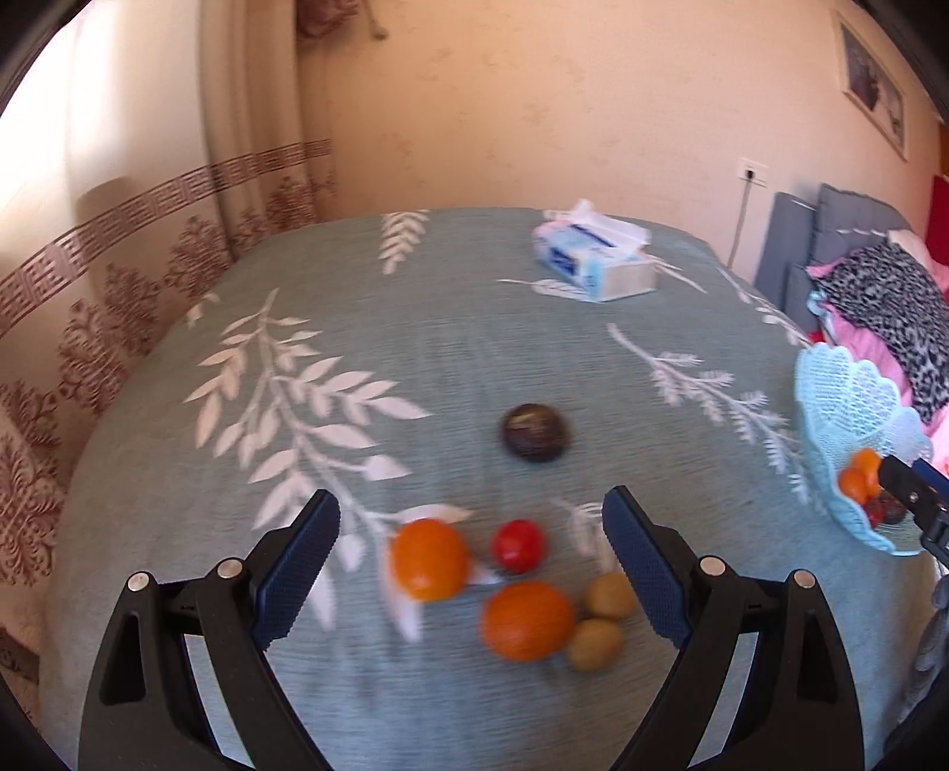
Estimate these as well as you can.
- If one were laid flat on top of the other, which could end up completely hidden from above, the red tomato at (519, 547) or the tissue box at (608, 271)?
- The red tomato.
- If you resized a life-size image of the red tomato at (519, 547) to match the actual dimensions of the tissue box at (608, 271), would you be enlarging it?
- Yes.
